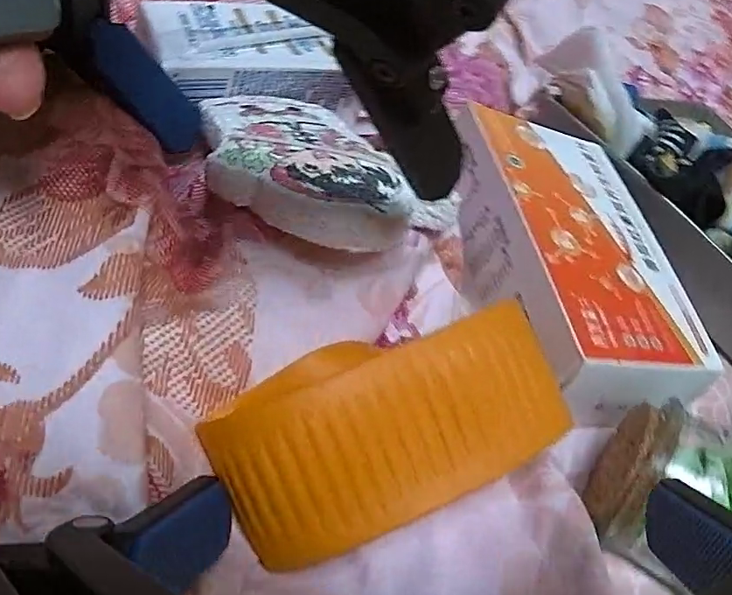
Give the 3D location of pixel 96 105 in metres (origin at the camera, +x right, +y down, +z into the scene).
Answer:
(-0.087, -0.062, 0.190)

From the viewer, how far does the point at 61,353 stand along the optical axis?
0.428 feet

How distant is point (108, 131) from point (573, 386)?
0.527 ft

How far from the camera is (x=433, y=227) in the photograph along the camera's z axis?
8.35 inches

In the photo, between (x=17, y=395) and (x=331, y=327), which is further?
(x=331, y=327)

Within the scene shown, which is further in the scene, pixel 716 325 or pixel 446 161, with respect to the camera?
pixel 716 325

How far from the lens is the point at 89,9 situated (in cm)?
17.5

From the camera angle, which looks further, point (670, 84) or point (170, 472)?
point (670, 84)

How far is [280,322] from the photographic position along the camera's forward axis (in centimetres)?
16.5

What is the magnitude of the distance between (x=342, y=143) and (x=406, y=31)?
0.109 meters

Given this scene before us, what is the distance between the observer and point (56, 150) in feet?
0.558

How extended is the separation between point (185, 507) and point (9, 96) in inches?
3.44

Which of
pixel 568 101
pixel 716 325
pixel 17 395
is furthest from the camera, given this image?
pixel 568 101

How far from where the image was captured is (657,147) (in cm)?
29.2

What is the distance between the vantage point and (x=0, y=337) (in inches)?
5.10

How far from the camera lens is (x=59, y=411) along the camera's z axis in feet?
0.414

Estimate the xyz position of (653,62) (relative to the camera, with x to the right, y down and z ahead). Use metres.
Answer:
(0.242, -0.206, 0.495)

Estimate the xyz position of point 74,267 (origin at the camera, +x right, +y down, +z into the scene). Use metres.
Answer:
(-0.070, -0.008, 0.145)

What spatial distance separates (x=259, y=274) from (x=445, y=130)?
0.066 m

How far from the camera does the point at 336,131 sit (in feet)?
0.730

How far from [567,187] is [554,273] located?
2.21 inches

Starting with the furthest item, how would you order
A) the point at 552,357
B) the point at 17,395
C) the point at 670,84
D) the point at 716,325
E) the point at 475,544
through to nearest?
the point at 670,84 → the point at 716,325 → the point at 552,357 → the point at 475,544 → the point at 17,395

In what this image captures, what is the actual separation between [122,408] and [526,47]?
0.401 metres
